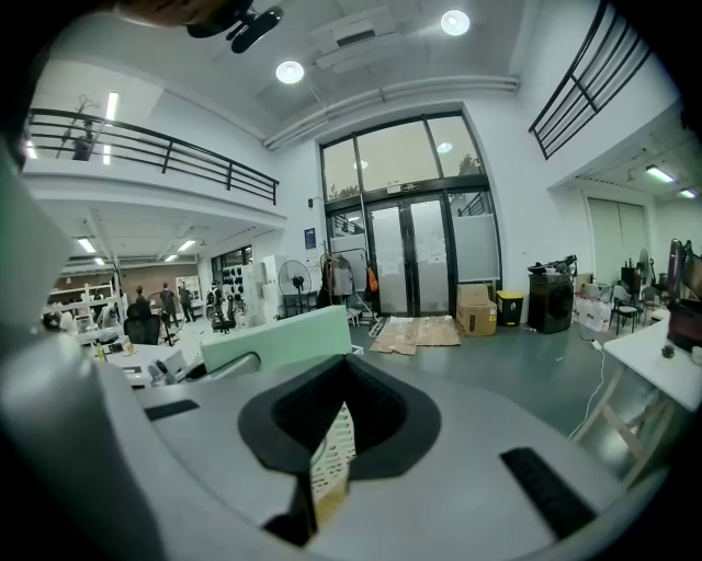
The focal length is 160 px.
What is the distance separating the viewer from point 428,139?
2.672 meters

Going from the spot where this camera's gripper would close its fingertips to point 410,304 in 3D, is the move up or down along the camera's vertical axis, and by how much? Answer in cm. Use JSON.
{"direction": "down", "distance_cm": 47.2}

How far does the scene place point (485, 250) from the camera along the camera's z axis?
251.3 cm

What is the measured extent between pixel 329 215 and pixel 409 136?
251.4 cm

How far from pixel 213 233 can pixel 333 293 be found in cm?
369.4

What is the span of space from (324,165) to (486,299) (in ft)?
14.315

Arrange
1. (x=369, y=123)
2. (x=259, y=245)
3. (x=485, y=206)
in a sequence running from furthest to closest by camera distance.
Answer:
(x=259, y=245) → (x=369, y=123) → (x=485, y=206)

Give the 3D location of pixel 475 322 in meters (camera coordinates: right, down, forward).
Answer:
(1.779, 0.651, 1.981)

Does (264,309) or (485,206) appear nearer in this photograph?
(485,206)

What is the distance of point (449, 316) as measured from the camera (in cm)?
282.3

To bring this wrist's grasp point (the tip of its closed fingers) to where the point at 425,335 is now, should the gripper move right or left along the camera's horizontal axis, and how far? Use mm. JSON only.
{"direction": "right", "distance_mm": 1129}

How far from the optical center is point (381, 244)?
321.2 cm

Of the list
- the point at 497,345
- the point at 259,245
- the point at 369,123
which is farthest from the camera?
the point at 259,245

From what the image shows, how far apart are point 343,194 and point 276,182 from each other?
6.034 ft

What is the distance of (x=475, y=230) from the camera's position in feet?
8.369

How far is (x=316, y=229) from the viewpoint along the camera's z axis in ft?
11.242

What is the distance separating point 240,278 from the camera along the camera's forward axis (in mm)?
5095

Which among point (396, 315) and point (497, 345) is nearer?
point (497, 345)

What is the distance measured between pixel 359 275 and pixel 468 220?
2.370m

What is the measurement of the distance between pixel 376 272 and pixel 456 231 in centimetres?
171.6

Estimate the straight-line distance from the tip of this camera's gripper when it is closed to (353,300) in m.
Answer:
3.455

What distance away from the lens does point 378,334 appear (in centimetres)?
255.4

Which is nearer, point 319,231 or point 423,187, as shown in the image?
point 423,187

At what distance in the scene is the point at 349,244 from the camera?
349.0 centimetres

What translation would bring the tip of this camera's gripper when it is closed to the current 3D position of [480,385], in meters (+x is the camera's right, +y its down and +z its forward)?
(1.197, 0.934, 1.007)

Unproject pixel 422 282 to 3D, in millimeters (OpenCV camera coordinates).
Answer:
(1366, 97, 2964)

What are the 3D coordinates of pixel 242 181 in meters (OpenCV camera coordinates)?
(-2.227, -1.992, 2.807)
